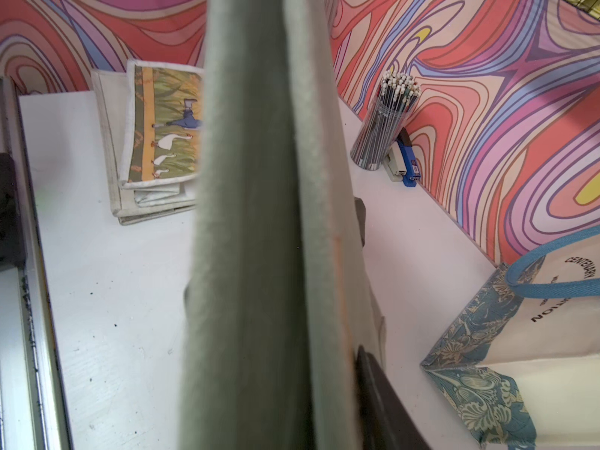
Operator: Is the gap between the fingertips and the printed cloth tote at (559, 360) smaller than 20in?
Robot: Yep.
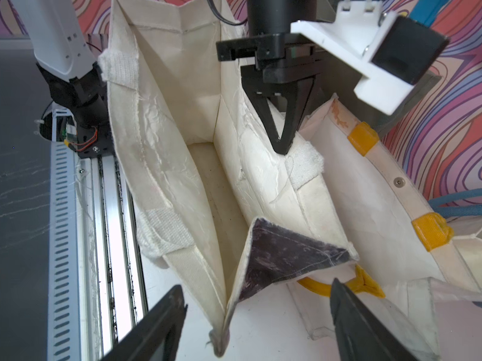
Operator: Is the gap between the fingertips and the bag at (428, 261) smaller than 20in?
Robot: Yep.
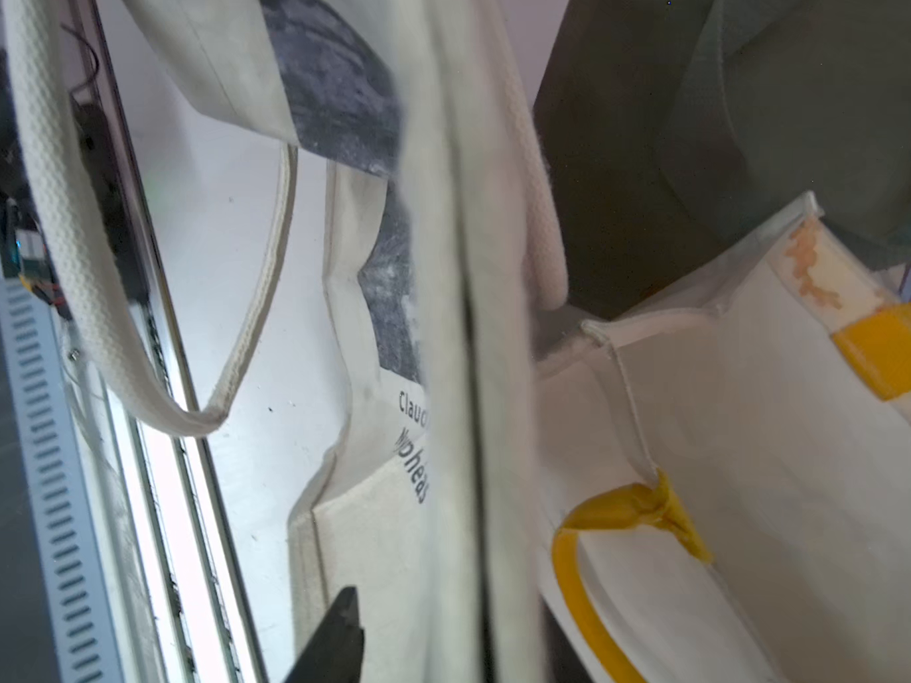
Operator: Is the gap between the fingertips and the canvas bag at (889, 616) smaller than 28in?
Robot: Yep.
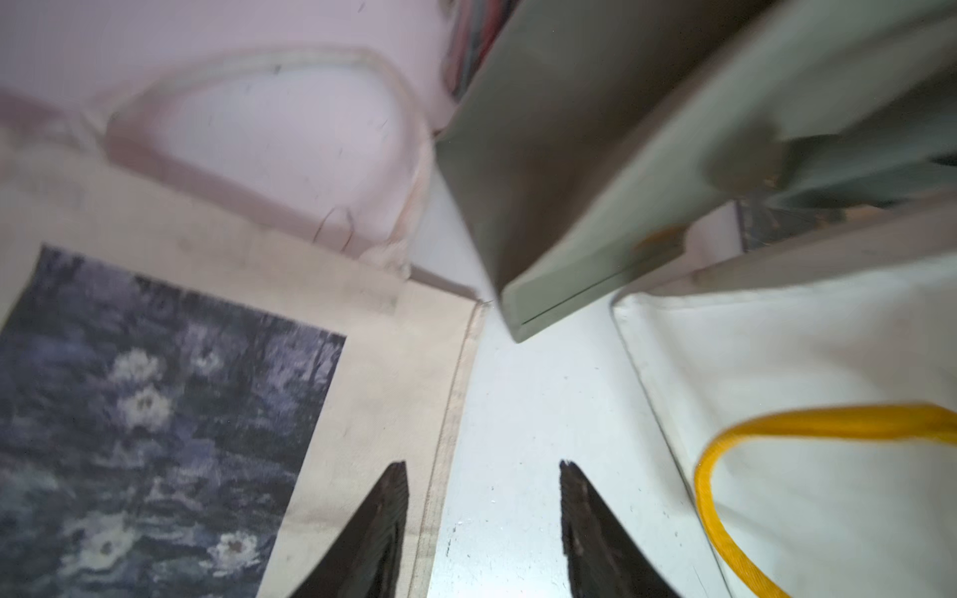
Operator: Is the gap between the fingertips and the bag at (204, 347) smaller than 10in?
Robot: Yep.
